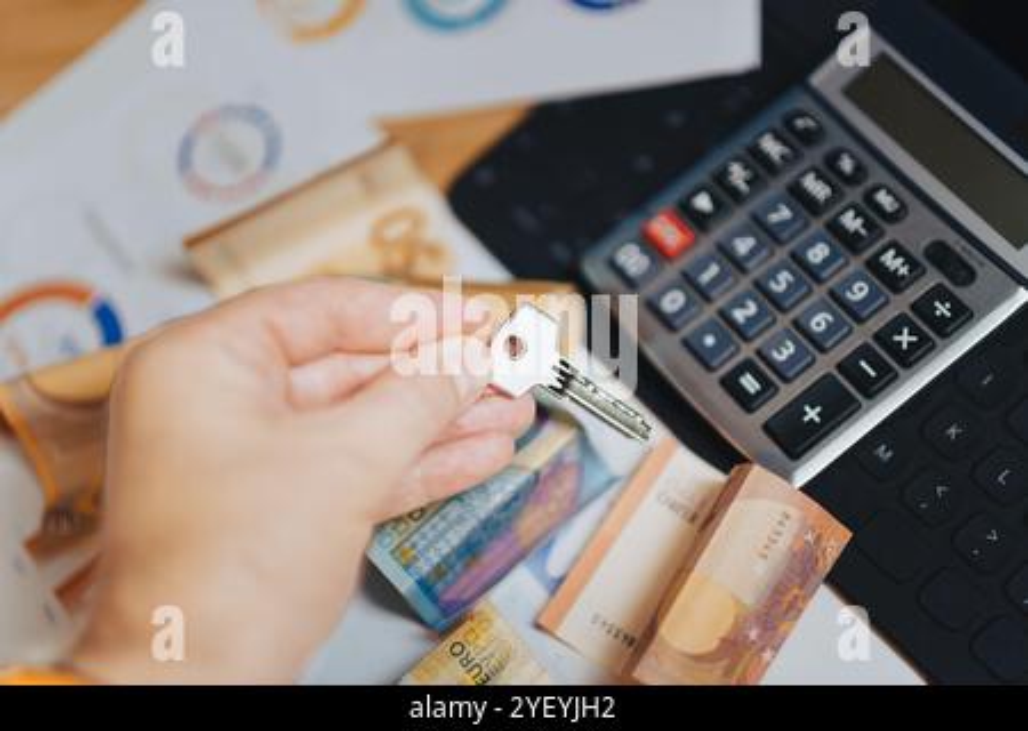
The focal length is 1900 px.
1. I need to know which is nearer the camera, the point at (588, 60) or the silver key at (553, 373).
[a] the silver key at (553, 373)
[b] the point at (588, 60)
a
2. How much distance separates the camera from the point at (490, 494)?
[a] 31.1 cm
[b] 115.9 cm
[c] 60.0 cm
c
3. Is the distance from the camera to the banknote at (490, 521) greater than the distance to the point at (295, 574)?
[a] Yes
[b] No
a
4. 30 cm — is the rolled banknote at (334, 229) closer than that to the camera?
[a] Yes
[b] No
b
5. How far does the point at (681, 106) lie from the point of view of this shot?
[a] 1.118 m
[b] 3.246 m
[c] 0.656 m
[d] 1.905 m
c
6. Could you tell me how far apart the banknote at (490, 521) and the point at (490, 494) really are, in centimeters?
0.9 cm
